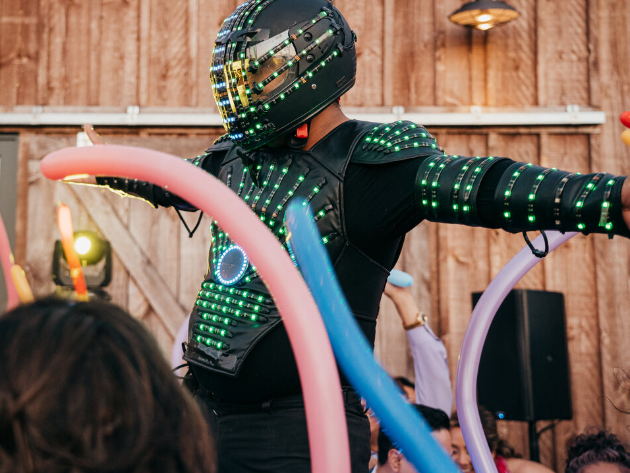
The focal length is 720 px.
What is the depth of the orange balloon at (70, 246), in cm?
272.1
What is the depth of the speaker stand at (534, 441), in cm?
400.4
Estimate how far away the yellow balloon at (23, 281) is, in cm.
234.0
